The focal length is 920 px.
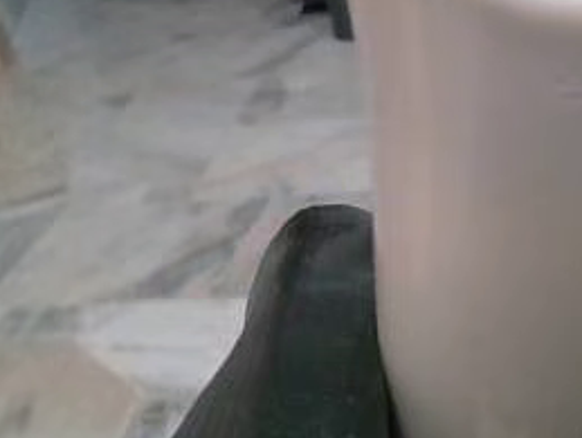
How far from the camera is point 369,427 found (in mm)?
64

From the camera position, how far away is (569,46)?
7.1 cm

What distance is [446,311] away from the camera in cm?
6.0

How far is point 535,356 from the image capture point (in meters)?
0.059

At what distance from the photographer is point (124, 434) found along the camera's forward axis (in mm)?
1243

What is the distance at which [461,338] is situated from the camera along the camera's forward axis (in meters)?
0.060

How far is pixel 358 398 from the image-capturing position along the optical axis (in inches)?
2.57

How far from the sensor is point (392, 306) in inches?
2.49

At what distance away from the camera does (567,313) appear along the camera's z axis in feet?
0.191
